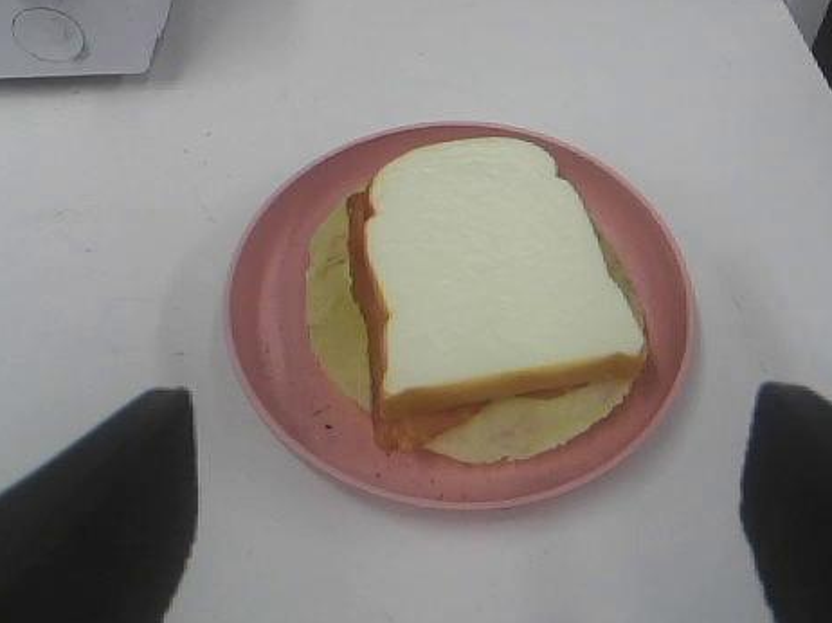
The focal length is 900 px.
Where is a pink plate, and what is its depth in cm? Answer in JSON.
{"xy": [314, 418], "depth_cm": 38.0}
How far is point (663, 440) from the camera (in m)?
0.383
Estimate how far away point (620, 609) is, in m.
0.338
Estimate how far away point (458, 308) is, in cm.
36.4
